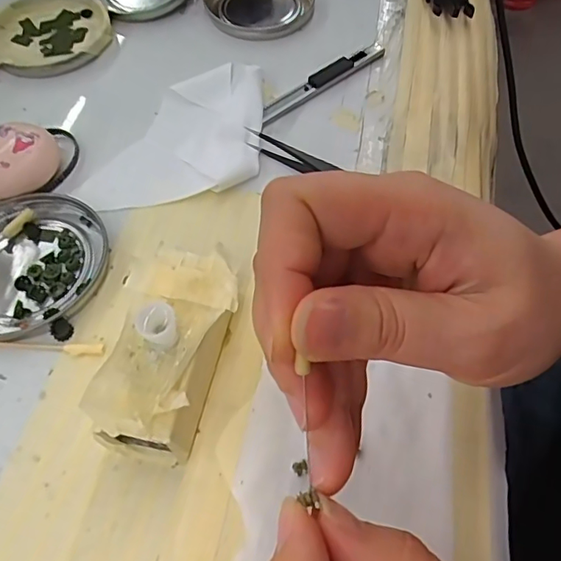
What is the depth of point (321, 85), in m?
0.335
